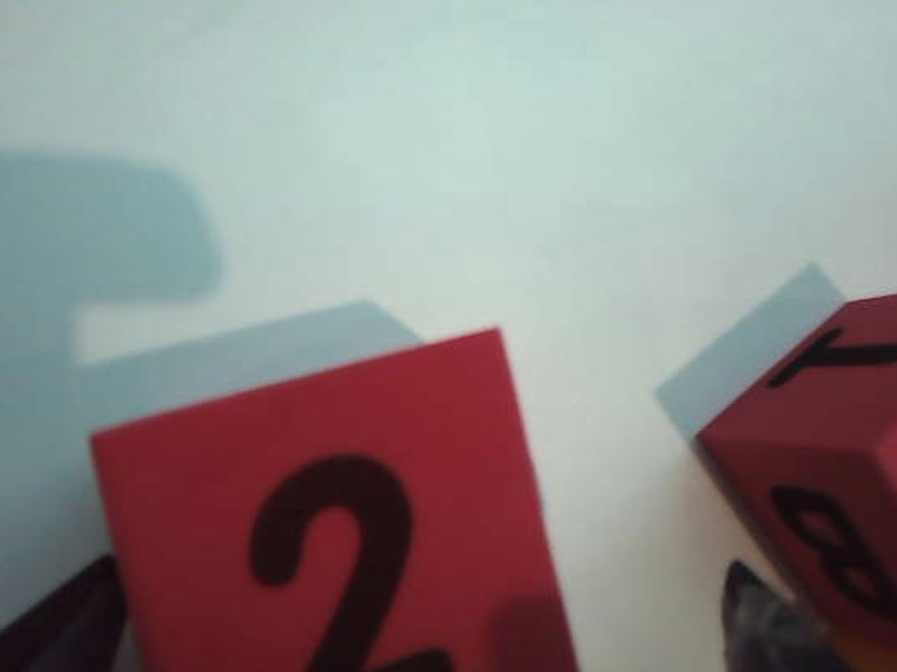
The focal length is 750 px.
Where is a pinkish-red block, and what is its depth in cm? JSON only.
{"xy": [864, 451], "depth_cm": 11.5}
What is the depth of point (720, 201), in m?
0.169
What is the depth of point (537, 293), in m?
0.154
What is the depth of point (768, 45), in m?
0.178
